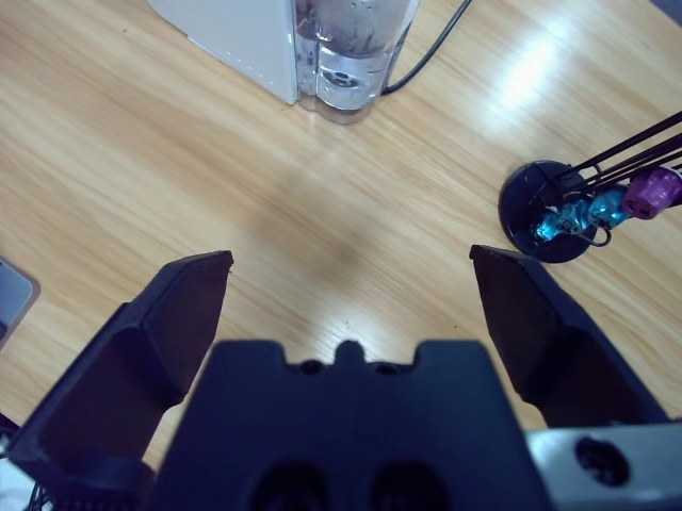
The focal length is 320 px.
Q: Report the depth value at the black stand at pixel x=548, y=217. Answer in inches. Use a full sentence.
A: The camera sees the black stand at pixel x=548, y=217 at a depth of 11.8 inches.
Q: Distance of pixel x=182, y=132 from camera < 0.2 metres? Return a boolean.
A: False
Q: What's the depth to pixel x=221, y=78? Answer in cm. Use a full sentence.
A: Pixel x=221, y=78 has a depth from the camera of 31.3 centimetres.
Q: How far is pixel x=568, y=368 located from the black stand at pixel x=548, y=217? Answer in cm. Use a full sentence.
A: Going straight from pixel x=568, y=368 to the black stand at pixel x=548, y=217 covers 27.0 centimetres.
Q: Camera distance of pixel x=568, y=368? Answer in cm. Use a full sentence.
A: The camera is separated from pixel x=568, y=368 by 7.8 centimetres.
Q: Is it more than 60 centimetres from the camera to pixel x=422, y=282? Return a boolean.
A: False
